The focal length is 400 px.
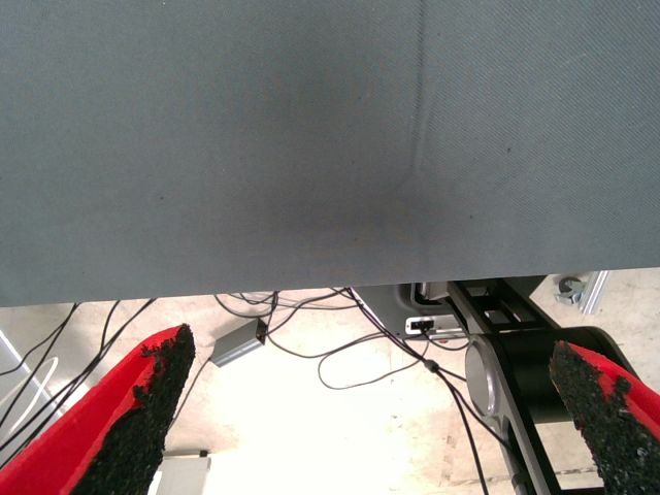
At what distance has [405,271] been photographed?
23.1cm

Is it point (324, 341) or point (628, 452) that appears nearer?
point (628, 452)

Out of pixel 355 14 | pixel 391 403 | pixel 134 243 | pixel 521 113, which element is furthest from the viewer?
pixel 391 403

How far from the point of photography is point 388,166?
0.195 m

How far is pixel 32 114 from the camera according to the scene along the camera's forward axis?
17.6 cm

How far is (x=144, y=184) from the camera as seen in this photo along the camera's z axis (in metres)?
0.195

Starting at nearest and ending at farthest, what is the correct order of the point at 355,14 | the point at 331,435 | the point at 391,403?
the point at 355,14 → the point at 391,403 → the point at 331,435

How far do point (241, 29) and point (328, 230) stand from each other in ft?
0.330

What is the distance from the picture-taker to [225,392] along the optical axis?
5.166 ft

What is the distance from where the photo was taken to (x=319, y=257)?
8.77 inches

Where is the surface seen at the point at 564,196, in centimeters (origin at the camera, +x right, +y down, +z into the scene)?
(11.9, -2.9, 20.8)

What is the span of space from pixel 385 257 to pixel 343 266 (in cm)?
2.4

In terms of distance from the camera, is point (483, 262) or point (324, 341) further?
point (324, 341)

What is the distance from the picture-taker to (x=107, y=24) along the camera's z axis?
15.7cm

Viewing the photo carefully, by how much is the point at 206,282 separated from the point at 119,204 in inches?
2.42

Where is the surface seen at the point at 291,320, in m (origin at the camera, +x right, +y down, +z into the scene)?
(-0.156, 0.234, 1.369)

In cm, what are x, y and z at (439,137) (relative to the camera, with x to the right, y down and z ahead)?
(4.8, -5.4, 18.8)

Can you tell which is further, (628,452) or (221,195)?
(221,195)

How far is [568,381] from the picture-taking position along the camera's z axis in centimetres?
9.1

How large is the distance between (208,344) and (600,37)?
4.743 ft

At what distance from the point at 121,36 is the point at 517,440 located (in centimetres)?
51.5

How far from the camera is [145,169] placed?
0.627 ft

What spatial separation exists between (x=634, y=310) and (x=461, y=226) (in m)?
1.510
